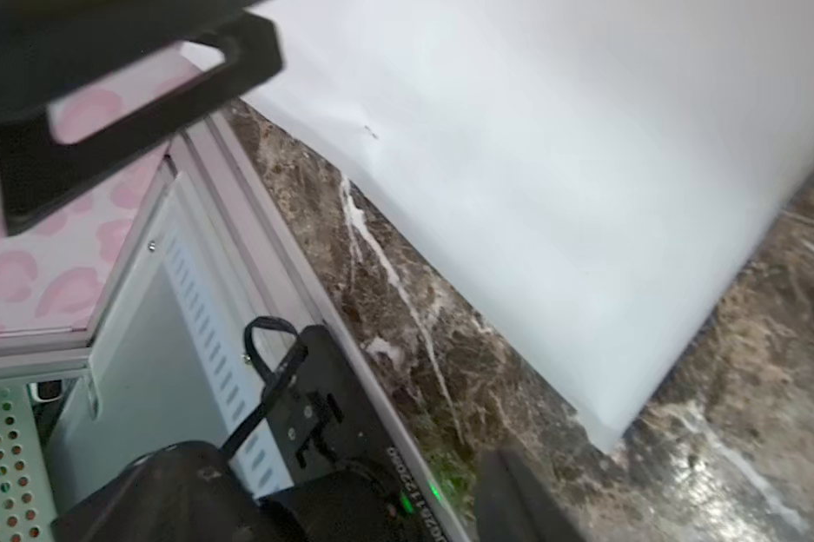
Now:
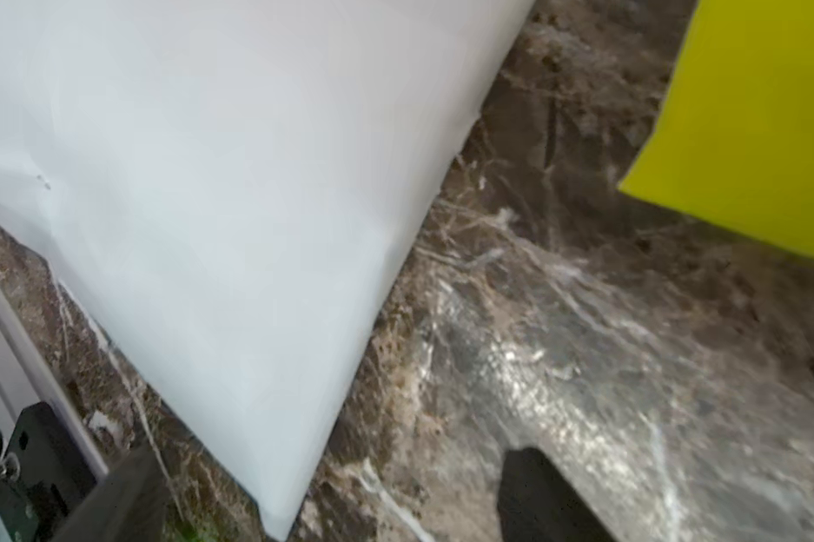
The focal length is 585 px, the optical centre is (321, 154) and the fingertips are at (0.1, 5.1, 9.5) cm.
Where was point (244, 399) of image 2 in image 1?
[587, 330]
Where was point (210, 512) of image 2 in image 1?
[496, 437]
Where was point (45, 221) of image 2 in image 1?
[369, 165]
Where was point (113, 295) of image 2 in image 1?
[444, 230]
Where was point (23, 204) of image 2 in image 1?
[350, 148]
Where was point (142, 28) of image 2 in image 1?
[526, 1]
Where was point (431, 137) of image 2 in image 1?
out of view
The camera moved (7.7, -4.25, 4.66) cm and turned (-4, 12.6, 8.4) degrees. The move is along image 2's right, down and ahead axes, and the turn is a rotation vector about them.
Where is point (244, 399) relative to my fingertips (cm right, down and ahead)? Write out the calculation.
Same point in image 1: (587, 330)
Lens distortion: small
With the camera's turn undone = (587, 330) rotated by (4, -12.6, -8.4) degrees = (459, 247)
Parallax in x = 459 − 244 = 215 px
Pixels from centre = 459 − 321 = 138 px
Depth = (focal length × move right − pixels from centre × move ahead) / parallax = (585 × 7.7 − 138 × 4.66) / 215 = (4504.5 − 643.08) / 215 = 3861.42 / 215 = 18.0 cm
Right of the camera ≈ -2.4 cm
Down from the camera ≈ 7.0 cm
Offset = (right, down, depth) − fingertips = (-2.4, 7.0, 18.0) − (0.1, 5.1, 9.5) = (-2.5, 1.9, 8.5) cm
Would the fingertips close on that exact spot? no
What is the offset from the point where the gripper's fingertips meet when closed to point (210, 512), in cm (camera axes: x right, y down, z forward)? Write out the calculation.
Same point in image 1: (496, 437)
Lens distortion: small
With the camera's turn undone = (496, 437) rotated by (4, -12.6, -8.4) degrees = (393, 360)
Parallax in x = 393 − 210 = 183 px
Pixels from centre = 393 − 321 = 72 px
Depth = (focal length × move right − pixels from centre × move ahead) / parallax = (585 × 7.7 − 72 × 4.66) / 183 = (4504.5 − 335.52) / 183 = 4168.98 / 183 = 22.8 cm
Right of the camera ≈ -4.3 cm
Down from the camera ≈ 13.1 cm
Offset = (right, down, depth) − fingertips = (-4.3, 13.1, 22.8) − (0.1, 5.1, 9.5) = (-4.4, 8.0, 13.3) cm
Would the fingertips close on that exact spot? no
